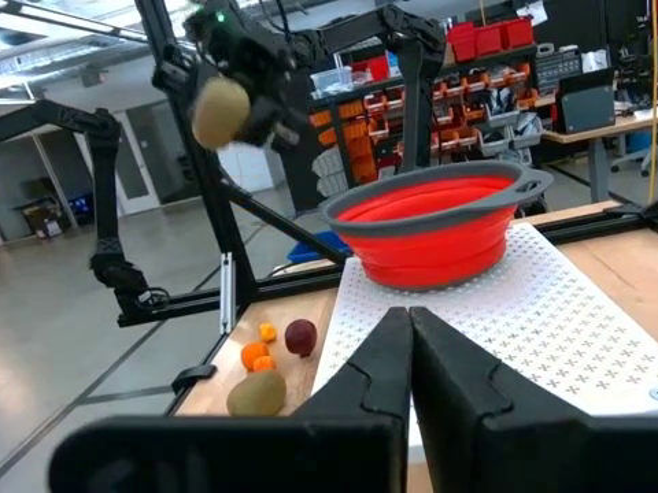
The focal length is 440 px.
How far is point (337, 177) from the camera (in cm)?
309.2
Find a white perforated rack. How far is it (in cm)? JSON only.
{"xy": [532, 310], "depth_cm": 33.2}
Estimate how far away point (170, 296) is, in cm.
93.0
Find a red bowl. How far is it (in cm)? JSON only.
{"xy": [422, 221], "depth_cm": 33.7}
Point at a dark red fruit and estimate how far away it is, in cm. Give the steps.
Location: (300, 334)
Opposite edges: (300, 319), (300, 356)
Size in the image = 356 - 319 = 37 px
True size ≈ 5.0 cm
Depth = focal length · true size / size in the image = 440 · 5.0 / 37 = 59.5 cm
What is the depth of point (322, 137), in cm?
311.1
